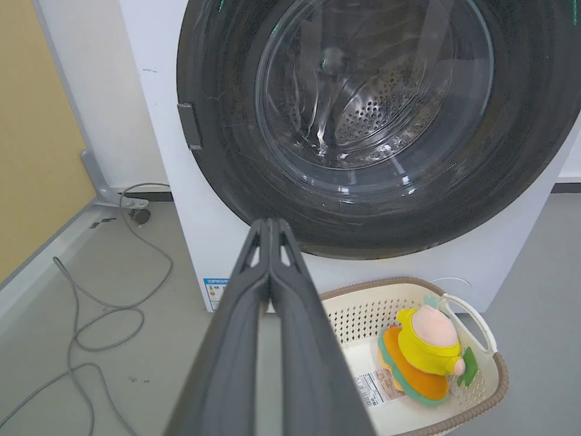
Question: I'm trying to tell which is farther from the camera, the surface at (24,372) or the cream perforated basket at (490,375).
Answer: The surface at (24,372)

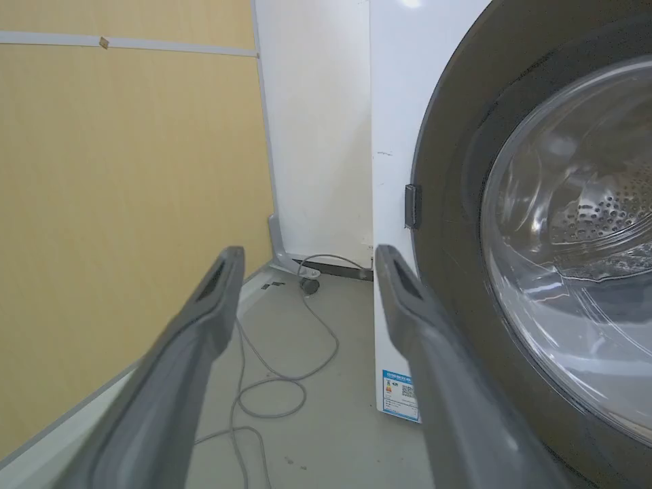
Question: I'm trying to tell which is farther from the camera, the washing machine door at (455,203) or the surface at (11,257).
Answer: The surface at (11,257)

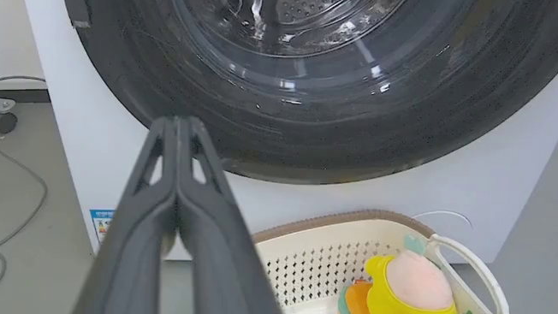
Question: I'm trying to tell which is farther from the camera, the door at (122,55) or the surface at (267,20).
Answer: The surface at (267,20)

